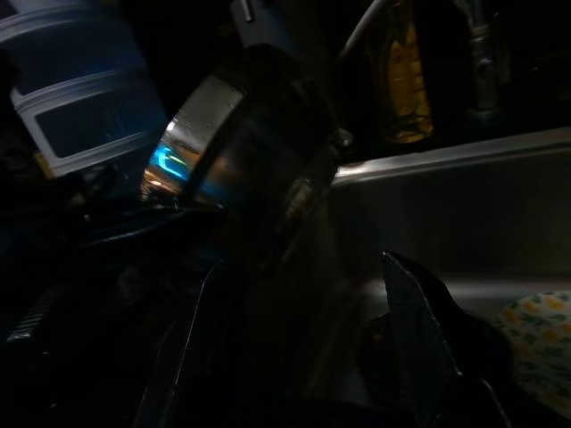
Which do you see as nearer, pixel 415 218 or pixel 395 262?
pixel 395 262

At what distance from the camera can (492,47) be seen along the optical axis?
0.420 meters

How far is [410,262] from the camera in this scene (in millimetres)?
100

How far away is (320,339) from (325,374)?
47 millimetres

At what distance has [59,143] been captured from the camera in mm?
589

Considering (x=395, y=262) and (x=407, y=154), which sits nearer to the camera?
(x=395, y=262)

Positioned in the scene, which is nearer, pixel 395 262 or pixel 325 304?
pixel 395 262

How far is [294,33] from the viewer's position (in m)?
0.462

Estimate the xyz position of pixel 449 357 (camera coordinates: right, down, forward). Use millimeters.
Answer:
(31, 28, 67)

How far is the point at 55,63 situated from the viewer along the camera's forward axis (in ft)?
1.861

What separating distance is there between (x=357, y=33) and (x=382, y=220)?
0.246 metres

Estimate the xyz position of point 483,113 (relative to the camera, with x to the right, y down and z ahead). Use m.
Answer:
(0.251, -0.119, 0.455)

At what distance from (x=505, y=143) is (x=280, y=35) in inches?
11.91

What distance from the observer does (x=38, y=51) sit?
1.816 ft

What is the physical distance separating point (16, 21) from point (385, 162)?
0.566m

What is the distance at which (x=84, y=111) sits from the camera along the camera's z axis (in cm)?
58.3

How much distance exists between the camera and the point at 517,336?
1.322 feet

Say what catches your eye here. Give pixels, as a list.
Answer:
- tilted glass bowl (242, 152)
